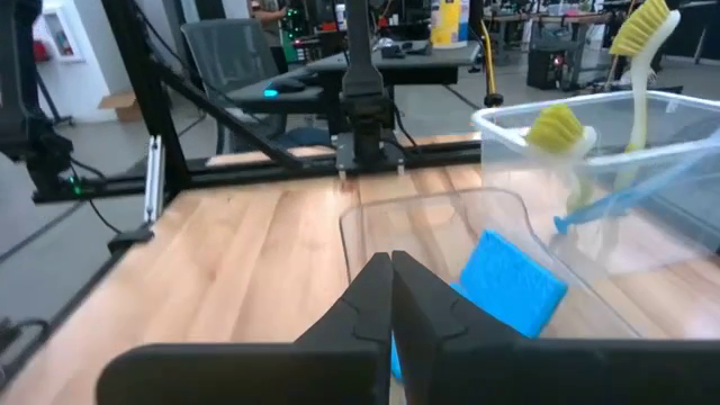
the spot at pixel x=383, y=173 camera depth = 0.671 m.
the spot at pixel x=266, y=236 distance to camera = 0.514 m.
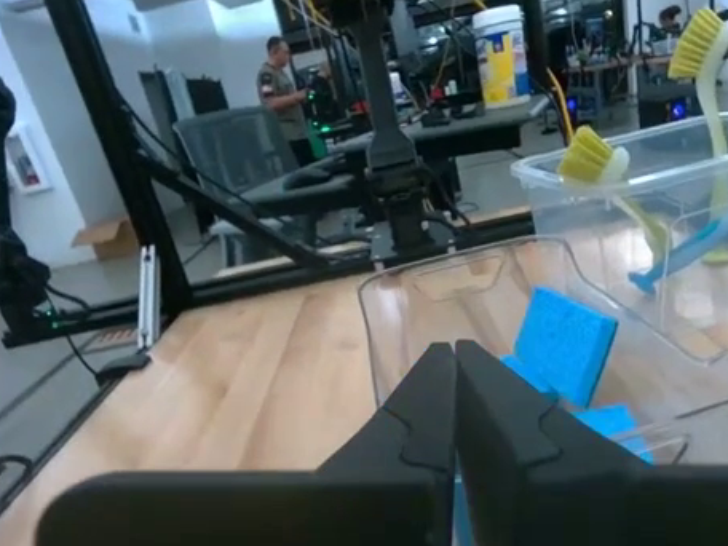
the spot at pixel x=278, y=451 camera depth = 0.411 m.
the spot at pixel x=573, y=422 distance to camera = 0.068 m.
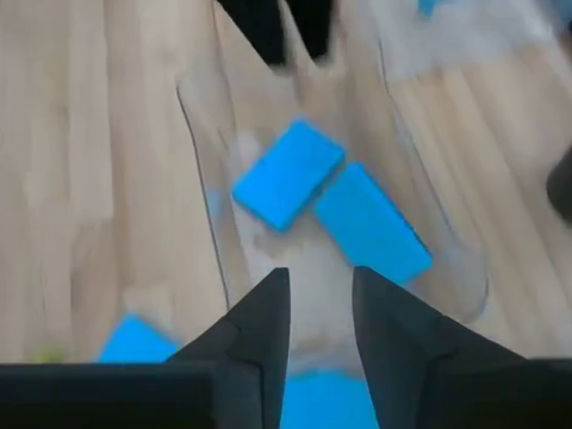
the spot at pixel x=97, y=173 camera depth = 0.406 m.
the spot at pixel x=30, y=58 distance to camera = 0.468 m.
